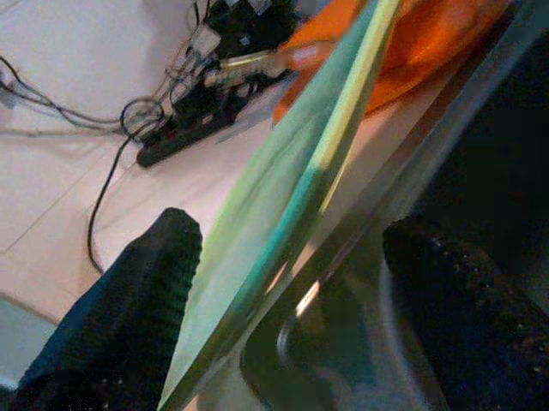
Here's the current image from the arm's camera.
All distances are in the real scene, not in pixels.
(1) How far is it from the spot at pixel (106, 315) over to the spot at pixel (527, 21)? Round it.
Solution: 34 centimeters
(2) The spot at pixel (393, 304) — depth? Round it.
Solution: 18 centimeters
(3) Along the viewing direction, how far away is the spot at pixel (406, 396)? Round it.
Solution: 15 centimeters
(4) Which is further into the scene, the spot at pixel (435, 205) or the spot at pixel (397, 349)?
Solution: the spot at pixel (435, 205)
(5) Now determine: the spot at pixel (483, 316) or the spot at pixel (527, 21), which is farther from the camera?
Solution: the spot at pixel (527, 21)
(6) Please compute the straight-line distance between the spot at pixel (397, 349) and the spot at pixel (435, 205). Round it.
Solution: 10 centimeters
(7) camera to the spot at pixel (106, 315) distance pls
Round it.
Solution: 6 centimeters
